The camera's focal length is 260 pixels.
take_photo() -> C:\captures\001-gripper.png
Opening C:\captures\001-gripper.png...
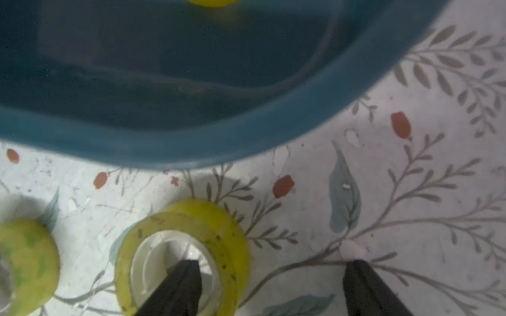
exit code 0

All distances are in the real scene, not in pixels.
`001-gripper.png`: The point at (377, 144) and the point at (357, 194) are 2 cm apart.
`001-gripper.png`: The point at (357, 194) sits 10 cm from the camera.
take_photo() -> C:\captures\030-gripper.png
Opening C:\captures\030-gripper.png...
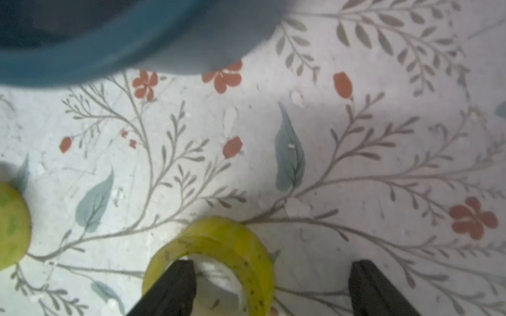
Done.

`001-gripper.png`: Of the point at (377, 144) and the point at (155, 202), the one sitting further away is the point at (155, 202).
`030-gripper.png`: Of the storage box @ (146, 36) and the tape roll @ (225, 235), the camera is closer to the storage box.
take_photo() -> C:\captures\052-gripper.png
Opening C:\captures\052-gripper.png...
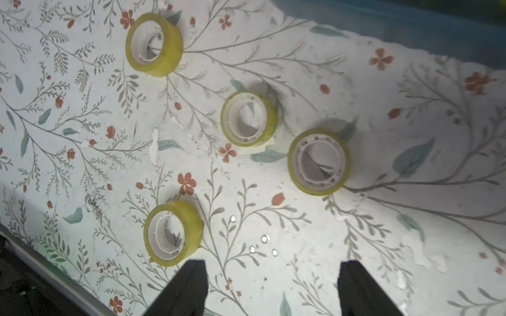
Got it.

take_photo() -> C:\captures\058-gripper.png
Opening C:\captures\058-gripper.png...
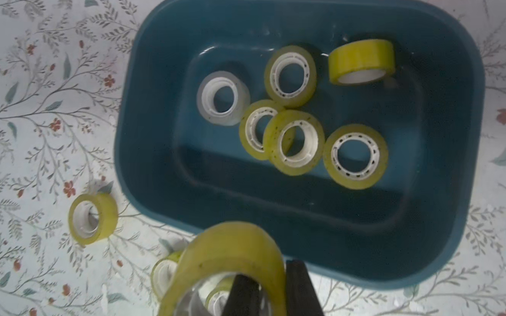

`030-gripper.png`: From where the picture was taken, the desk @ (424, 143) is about 9 cm away.
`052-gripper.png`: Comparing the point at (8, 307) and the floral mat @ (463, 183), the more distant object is the point at (8, 307).
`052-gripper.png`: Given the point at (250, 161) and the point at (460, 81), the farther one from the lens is the point at (250, 161).
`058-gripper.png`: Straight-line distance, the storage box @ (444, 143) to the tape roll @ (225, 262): 16 cm.
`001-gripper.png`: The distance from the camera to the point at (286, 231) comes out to 11 cm.
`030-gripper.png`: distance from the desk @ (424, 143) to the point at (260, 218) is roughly 7 cm
